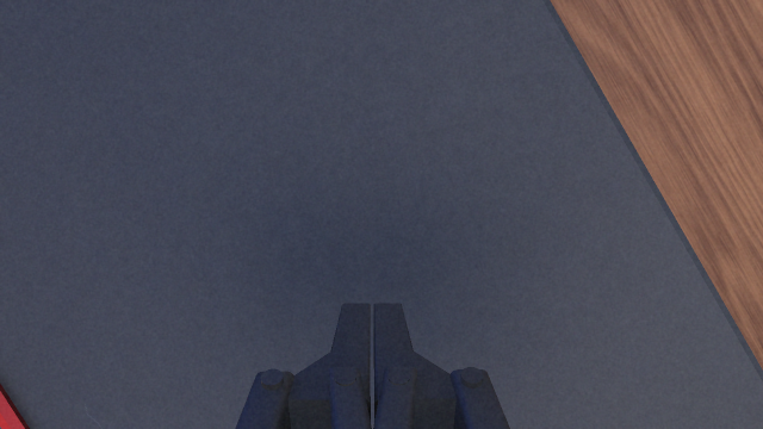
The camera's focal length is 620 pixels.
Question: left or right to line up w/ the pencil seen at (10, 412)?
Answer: left

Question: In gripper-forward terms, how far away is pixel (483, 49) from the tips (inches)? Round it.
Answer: ~3 inches

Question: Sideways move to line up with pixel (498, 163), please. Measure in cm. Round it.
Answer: 4 centimeters to the right

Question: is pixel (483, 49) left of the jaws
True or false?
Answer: false

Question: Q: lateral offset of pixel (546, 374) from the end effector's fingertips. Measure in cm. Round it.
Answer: 6 centimeters to the right

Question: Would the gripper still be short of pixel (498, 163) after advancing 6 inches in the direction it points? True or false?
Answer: false

